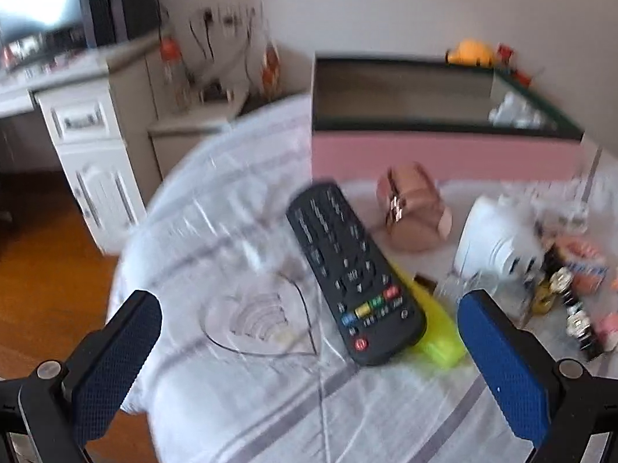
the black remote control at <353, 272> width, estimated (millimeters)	42
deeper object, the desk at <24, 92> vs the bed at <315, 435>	desk
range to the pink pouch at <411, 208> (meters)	0.223
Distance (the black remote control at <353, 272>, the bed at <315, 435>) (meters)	0.094
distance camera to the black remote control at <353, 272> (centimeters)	20.1
